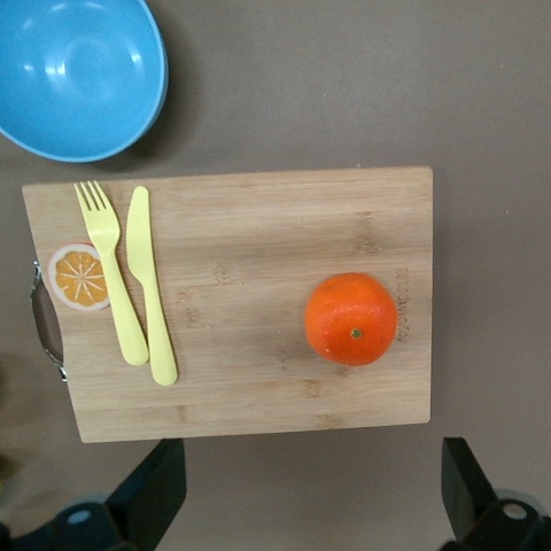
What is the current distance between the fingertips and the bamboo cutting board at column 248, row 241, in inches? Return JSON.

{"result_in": 9.3}

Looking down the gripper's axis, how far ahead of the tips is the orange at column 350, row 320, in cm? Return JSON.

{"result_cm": 17.1}

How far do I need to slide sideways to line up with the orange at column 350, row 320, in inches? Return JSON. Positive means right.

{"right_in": 0.6}

